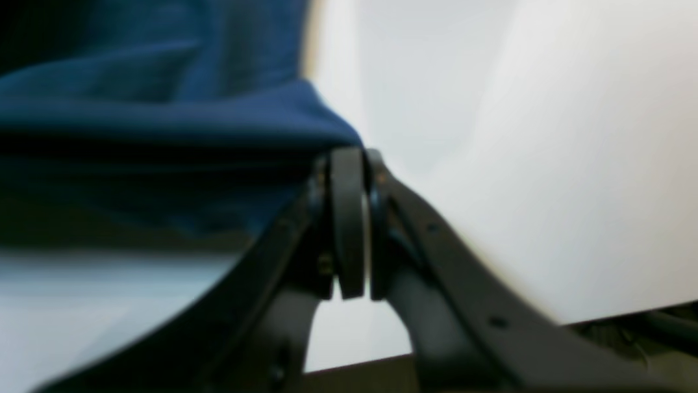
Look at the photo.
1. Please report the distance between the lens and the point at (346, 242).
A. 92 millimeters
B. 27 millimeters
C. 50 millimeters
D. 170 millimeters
A.
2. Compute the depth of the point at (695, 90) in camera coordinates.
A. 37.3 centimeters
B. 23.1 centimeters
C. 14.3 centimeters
B.
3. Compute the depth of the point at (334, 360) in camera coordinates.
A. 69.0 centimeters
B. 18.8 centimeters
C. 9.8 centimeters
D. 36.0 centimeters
B.
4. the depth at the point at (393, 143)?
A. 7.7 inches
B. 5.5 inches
A.
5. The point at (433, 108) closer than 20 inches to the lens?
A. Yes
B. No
A.
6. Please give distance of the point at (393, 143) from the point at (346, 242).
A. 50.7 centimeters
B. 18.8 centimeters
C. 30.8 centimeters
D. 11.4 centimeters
D.
